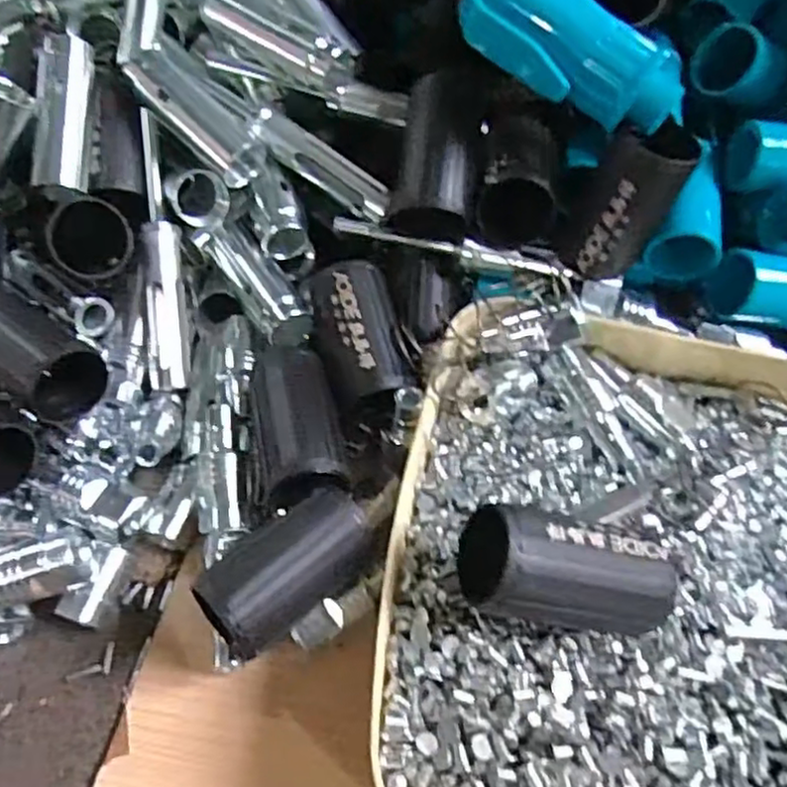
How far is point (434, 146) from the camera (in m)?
0.284
